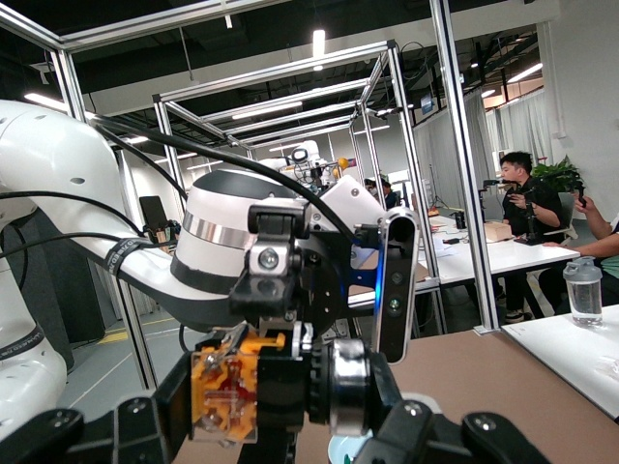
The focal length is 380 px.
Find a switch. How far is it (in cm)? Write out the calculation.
Position in the image: (227, 396)
Edges: (211, 432), (245, 326)
Span in pixels = sqrt((245 - 211)^2 + (432 - 326)^2) = 111 px
Real span ≈ 3.8 cm
Distance = focal length * real span / span in pixels = 380 * 3.8 / 111 = 13.0 cm
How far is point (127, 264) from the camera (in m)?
0.355
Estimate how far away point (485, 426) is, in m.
0.101
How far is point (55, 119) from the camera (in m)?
0.416
